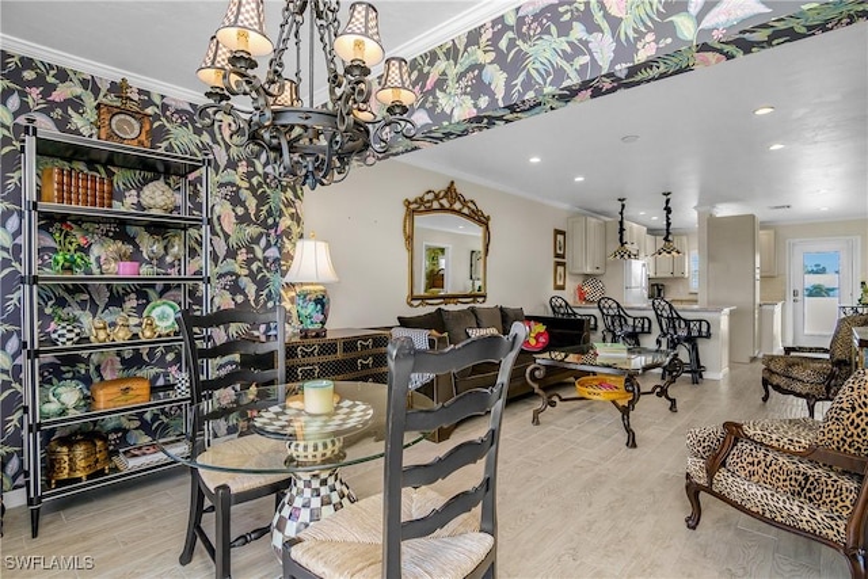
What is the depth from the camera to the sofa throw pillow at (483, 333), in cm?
435.5
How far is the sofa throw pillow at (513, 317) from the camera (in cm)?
539.5
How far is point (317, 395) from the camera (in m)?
1.845
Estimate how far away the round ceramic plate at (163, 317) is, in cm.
287.1
